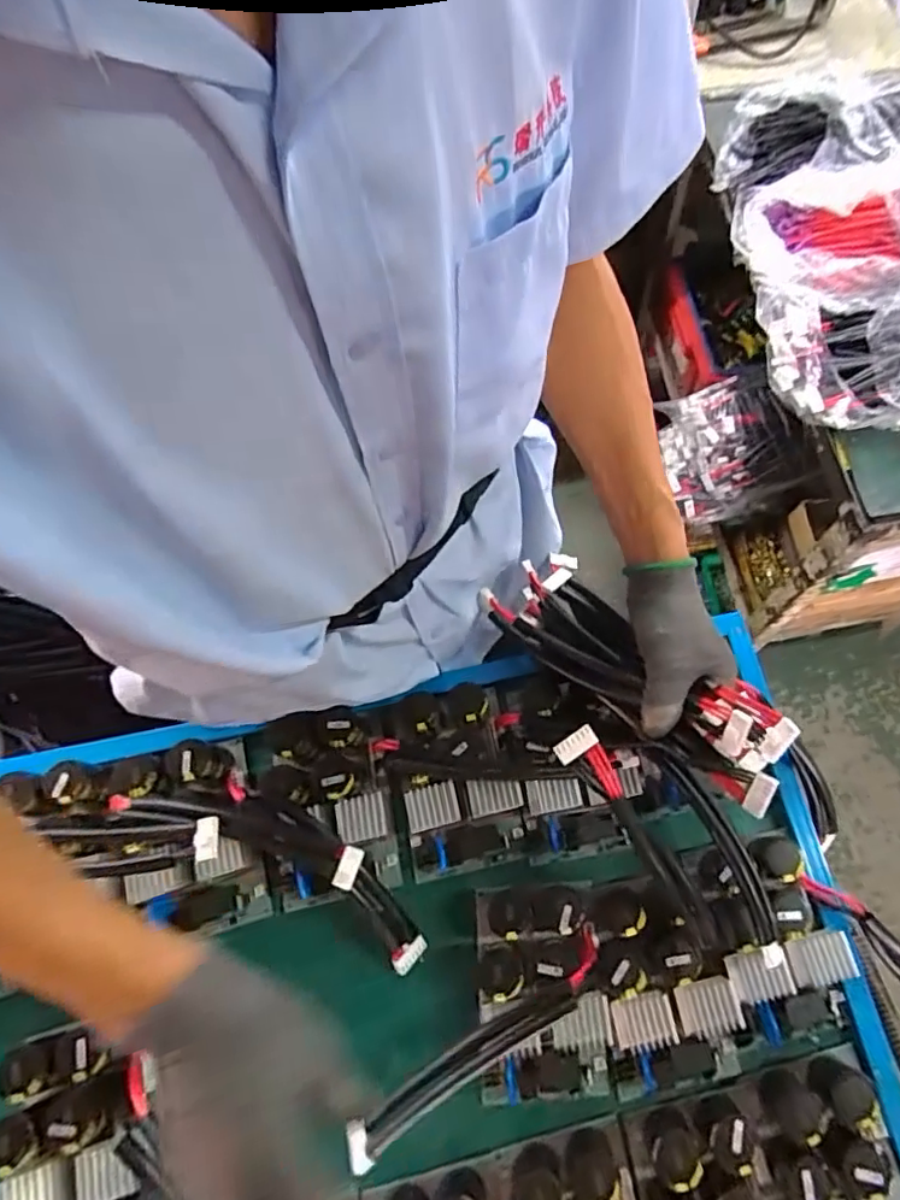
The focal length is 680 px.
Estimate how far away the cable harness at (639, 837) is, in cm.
48.2
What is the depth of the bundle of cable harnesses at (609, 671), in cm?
55.2
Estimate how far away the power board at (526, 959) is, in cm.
52.6
